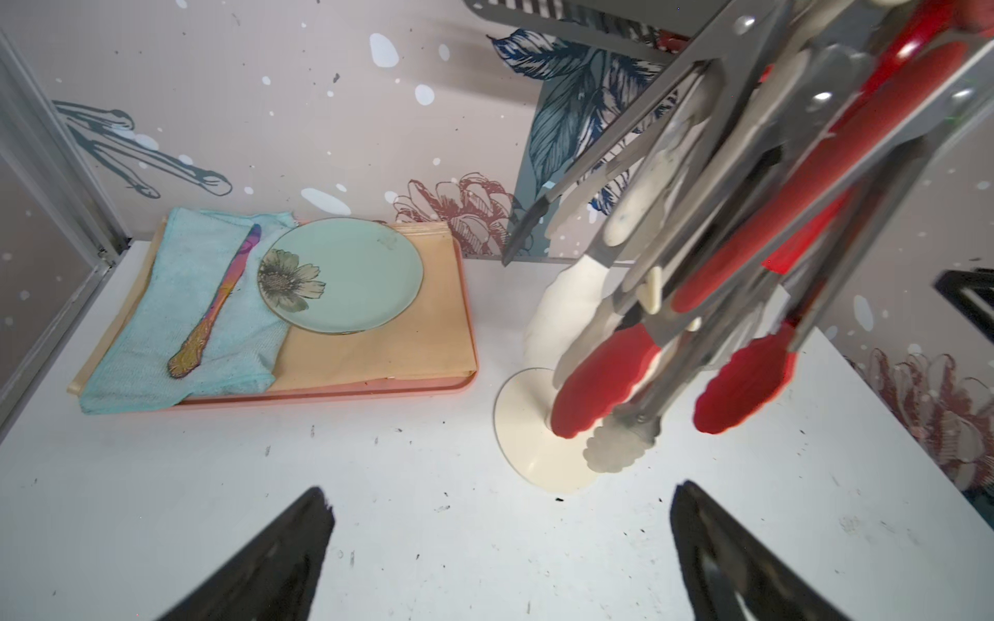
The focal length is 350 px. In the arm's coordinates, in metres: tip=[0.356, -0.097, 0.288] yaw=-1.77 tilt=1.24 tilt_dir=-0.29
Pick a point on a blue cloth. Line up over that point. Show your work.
Blue cloth: at (129, 384)
Going straight down, the gripper lands at: (415, 608)
Gap right in the picture ≈ -0.285 m
Gap up in the picture ≈ 0.145 m
Picture right, in the arm's axes = (cos(yaw), sin(yaw)) = (cos(-1.77), sin(-1.77)) = (-0.198, -0.980)
Picture up, in the arm's axes = (-sin(yaw), cos(yaw)) = (0.980, -0.198)
Move = gap right · picture right + gap up · picture up = -0.285 · (-0.198, -0.980) + 0.145 · (0.980, -0.198) = (0.199, 0.251) m
New position = tip + move = (0.356, -0.097) + (0.199, 0.251) = (0.555, 0.154) m
Distance to move = √(0.199² + 0.251²) = 0.320 m
Lined up to begin with (within 0.02 m)? 0.320 ≥ 0.02, so no
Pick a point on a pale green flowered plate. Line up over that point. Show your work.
Pale green flowered plate: at (343, 270)
Going straight down, the gripper lands at: (415, 608)
Gap right in the picture ≈ -0.147 m
Gap up in the picture ≈ 0.329 m
Picture right, in the arm's axes = (cos(yaw), sin(yaw)) = (cos(-1.77), sin(-1.77)) = (-0.198, -0.980)
Picture up, in the arm's axes = (-sin(yaw), cos(yaw)) = (0.980, -0.198)
Move = gap right · picture right + gap up · picture up = -0.147 · (-0.198, -0.980) + 0.329 · (0.980, -0.198) = (0.352, 0.079) m
New position = tip + move = (0.356, -0.097) + (0.352, 0.079) = (0.708, -0.018) m
Distance to move = √(0.352² + 0.079²) = 0.361 m
Lined up to begin with (within 0.02 m)? 0.361 ≥ 0.02, so no
